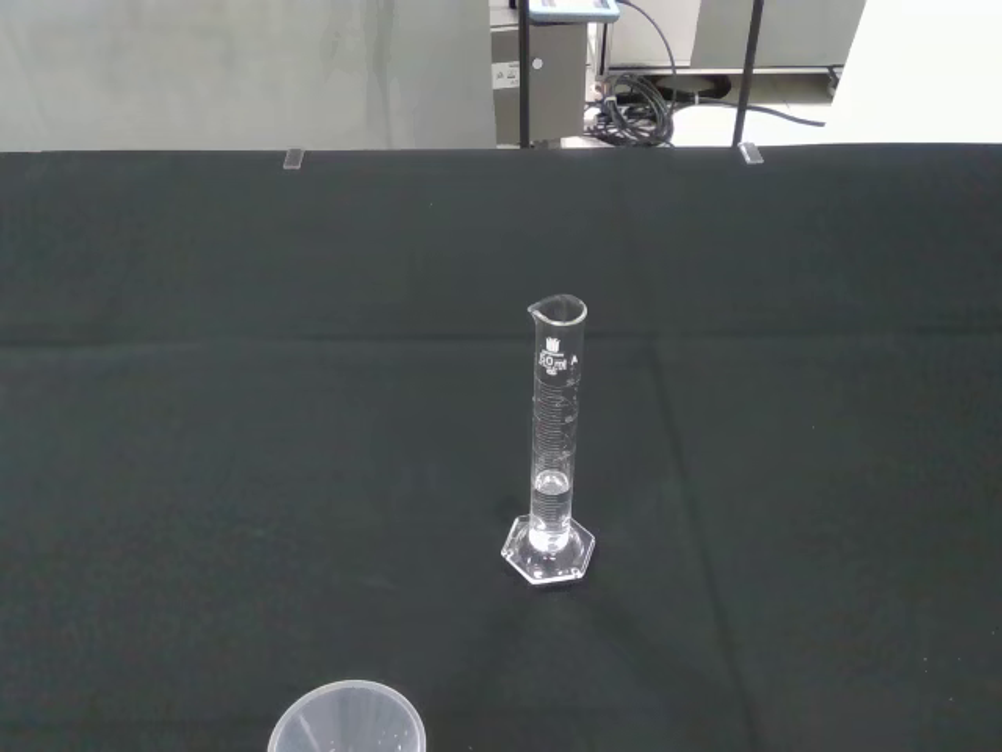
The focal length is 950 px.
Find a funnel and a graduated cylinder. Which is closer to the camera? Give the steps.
Funnel: at (346, 718), depth ~ 46.1 cm
Graduated cylinder: at (551, 472), depth ~ 57.6 cm
Compare the depths: 46.1 < 57.6
Answer: funnel
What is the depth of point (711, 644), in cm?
57.7
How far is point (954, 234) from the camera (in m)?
0.931
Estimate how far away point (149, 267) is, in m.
0.874
